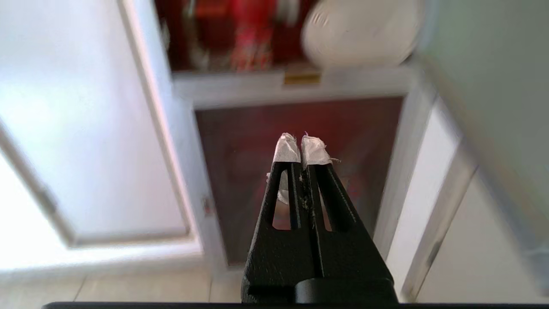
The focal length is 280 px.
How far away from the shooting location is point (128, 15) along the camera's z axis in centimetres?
74.0

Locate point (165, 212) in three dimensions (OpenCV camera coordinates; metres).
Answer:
(-0.473, 0.238, 1.169)

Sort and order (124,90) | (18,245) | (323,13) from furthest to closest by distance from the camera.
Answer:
1. (18,245)
2. (124,90)
3. (323,13)

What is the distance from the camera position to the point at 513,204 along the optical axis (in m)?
0.533

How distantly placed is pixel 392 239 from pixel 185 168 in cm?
78.4

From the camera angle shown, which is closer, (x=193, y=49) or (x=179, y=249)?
(x=193, y=49)

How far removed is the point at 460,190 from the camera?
0.672m

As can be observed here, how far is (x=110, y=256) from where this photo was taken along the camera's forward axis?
126.0cm

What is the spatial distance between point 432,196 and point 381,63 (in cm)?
38.7

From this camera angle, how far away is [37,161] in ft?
3.260

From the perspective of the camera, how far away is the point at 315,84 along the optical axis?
66.1cm

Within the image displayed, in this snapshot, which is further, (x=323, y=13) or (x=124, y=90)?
(x=124, y=90)

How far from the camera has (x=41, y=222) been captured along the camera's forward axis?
1123 millimetres

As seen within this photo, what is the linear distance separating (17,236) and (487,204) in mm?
1683

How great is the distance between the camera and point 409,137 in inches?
29.92

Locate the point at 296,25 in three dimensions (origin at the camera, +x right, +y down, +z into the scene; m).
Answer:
(0.047, -0.313, 0.658)

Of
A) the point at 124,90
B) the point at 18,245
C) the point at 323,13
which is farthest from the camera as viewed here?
the point at 18,245

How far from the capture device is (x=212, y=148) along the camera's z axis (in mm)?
749

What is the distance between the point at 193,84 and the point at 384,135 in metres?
0.520

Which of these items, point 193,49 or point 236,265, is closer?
point 193,49

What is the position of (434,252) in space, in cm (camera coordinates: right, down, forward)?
(47.1, 28.4, 81.1)

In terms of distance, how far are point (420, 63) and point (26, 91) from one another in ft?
3.736

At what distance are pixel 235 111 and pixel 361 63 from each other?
12.81 inches
